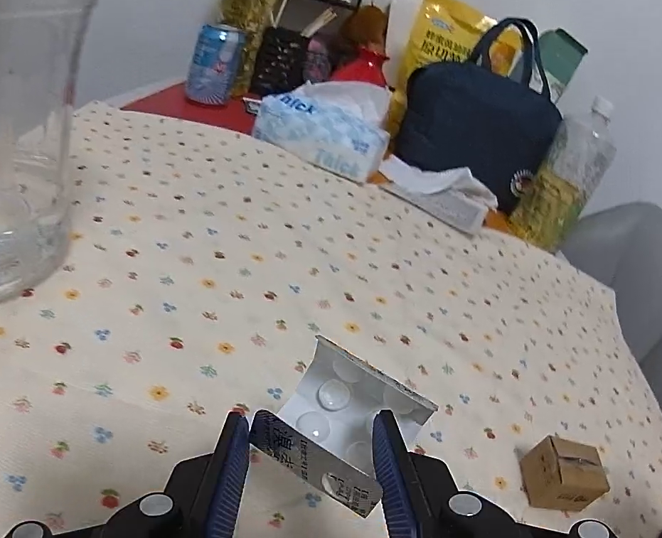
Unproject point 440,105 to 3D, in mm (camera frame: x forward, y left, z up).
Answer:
(566, -152, 229)

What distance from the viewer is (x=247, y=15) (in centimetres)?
57.4

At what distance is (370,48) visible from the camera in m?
0.54

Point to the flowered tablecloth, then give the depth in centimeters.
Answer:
[94, 357], 17.6 centimeters

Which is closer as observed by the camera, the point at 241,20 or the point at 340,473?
the point at 340,473

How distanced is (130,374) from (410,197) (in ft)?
1.24

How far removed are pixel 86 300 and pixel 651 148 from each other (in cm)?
119.4

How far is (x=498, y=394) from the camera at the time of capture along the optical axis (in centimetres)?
26.0

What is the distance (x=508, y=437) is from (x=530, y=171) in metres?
0.46

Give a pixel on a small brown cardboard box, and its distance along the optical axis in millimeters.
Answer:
(563,474), 181 millimeters

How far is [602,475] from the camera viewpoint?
19.0cm

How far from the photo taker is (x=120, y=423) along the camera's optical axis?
0.16m

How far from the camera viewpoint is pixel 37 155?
0.559 ft

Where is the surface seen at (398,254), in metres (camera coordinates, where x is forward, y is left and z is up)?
(0.366, -0.057, 0.012)

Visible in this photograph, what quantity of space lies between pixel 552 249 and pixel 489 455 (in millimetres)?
436

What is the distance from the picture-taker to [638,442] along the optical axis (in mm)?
275

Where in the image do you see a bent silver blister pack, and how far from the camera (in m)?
(332, 428), 0.125 m

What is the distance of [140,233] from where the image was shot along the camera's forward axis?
0.27 meters

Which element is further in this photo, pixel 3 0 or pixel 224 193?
pixel 224 193

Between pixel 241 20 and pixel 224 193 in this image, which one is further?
pixel 241 20
